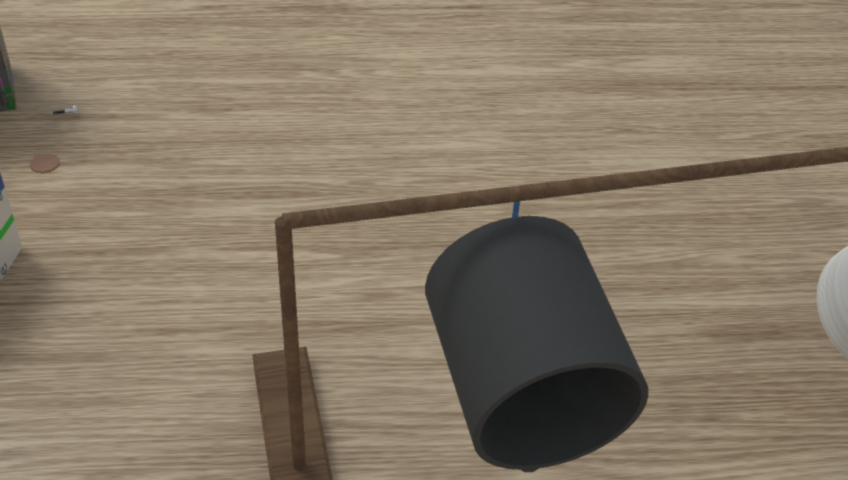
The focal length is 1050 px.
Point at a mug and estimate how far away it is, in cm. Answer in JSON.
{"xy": [526, 333], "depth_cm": 40.3}
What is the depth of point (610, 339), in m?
0.41
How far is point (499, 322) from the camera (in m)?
0.41
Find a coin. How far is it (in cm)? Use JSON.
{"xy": [44, 163], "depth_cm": 70.7}
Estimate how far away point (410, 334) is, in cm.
60.7
